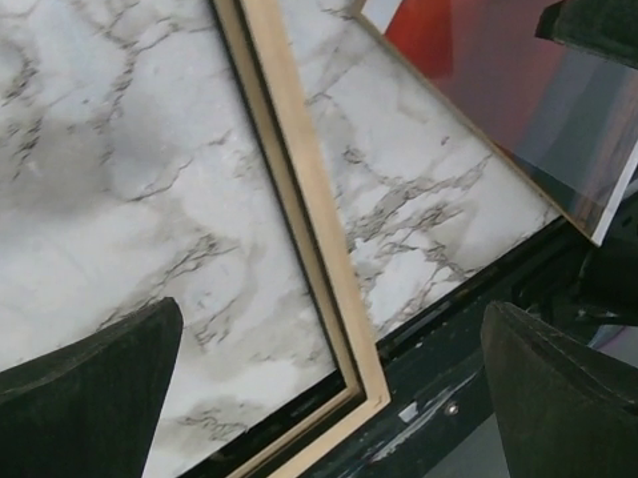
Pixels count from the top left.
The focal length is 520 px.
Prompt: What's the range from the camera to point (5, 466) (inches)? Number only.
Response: 3.0

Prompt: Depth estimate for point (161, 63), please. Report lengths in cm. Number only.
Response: 21.7

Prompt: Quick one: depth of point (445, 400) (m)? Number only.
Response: 0.391

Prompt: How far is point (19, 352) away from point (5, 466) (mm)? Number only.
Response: 162

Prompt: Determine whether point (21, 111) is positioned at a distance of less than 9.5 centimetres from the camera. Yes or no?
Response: no

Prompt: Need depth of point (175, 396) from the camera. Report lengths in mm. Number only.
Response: 264

